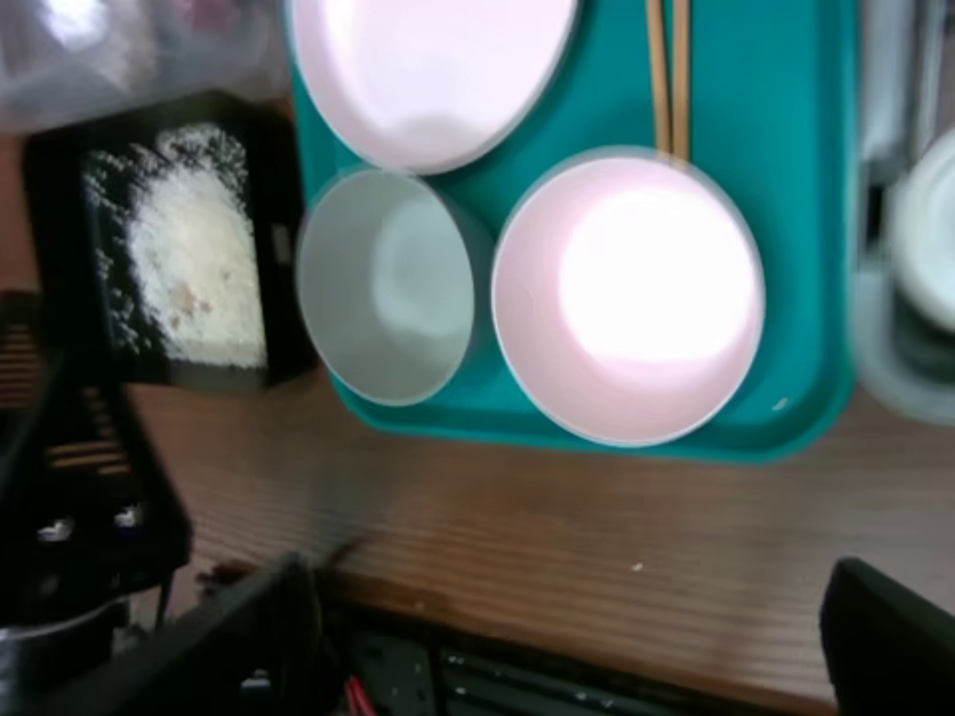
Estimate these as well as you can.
For moving the pale pink small bowl at 627,269 to the white plate at 424,70, state the direction in the image: up or down.
up

Which lateral direction should the end effector move to get clear of the pale pink small bowl at 627,269?
left

Which sideways direction is away from the white plate at 424,70 for the gripper, left or right?
right

